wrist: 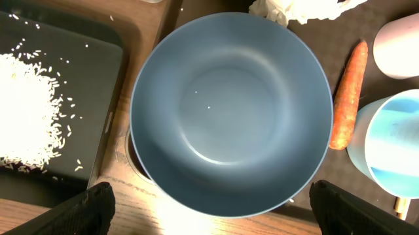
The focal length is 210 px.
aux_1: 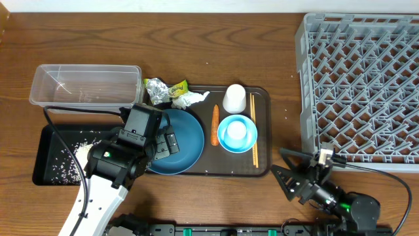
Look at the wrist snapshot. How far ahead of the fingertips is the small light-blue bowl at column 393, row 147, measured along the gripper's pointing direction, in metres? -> 0.111
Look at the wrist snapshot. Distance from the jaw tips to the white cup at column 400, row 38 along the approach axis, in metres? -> 0.183
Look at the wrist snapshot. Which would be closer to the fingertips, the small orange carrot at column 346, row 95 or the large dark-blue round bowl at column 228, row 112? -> large dark-blue round bowl
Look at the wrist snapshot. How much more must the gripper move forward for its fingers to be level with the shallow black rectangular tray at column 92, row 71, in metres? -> 0.165
